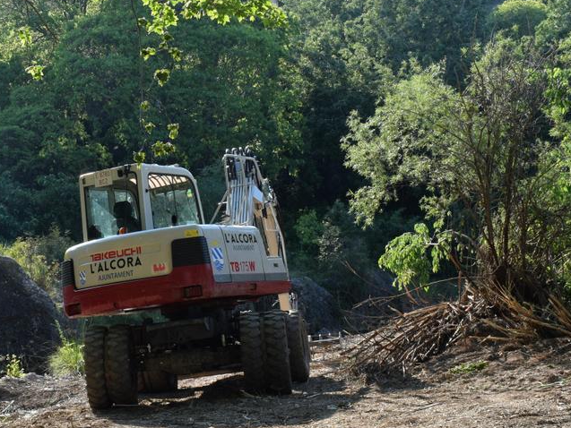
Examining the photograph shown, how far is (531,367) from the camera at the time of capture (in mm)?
11584

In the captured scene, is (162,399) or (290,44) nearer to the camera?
(162,399)

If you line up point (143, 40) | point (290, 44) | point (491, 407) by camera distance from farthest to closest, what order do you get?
1. point (290, 44)
2. point (143, 40)
3. point (491, 407)

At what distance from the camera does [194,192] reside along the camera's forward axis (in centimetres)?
1360

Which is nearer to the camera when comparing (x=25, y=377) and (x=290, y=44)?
(x=25, y=377)

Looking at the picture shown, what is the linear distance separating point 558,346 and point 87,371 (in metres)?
4.98

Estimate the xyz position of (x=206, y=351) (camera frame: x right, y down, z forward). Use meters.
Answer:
(-0.86, 1.49, 12.26)

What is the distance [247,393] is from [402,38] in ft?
126

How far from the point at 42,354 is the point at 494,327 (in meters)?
14.6

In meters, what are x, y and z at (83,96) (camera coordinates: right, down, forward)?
(-6.91, -4.05, 38.47)

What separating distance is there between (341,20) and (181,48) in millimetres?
17276

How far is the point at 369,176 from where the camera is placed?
1199 inches

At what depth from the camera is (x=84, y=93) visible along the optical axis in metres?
38.3

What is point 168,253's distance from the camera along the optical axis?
38.2 feet

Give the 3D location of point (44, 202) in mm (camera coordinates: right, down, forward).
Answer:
(-8028, -375, 37263)

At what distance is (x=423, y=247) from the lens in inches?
662

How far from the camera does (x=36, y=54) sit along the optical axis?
138 feet

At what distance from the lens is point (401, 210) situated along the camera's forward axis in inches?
1548

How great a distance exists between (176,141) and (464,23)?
16.0 meters

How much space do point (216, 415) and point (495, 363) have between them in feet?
10.5

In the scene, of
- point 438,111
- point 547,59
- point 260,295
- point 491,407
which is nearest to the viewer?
point 491,407

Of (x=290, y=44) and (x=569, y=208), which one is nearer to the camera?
(x=569, y=208)

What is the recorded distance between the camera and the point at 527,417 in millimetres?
8243
